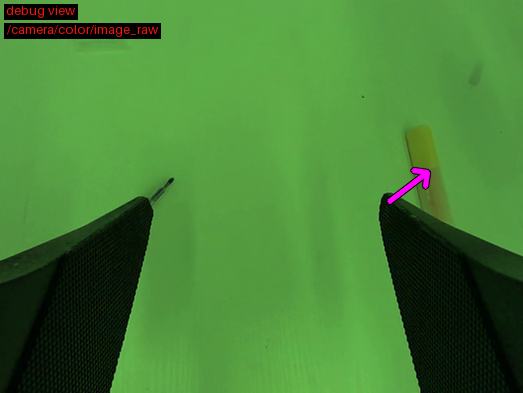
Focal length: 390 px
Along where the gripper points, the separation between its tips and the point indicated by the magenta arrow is 142 millimetres.
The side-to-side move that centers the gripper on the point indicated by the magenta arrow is 153 millimetres to the right.
